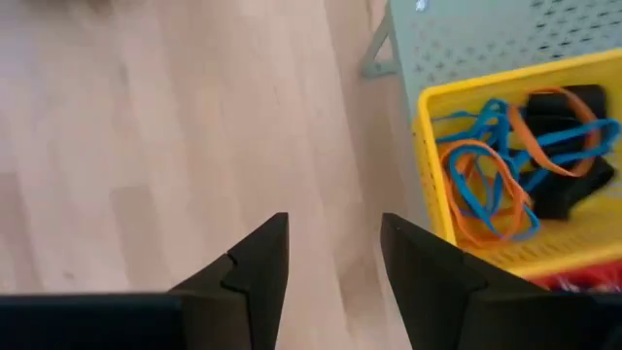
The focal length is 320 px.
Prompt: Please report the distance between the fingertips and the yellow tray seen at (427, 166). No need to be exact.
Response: 11cm

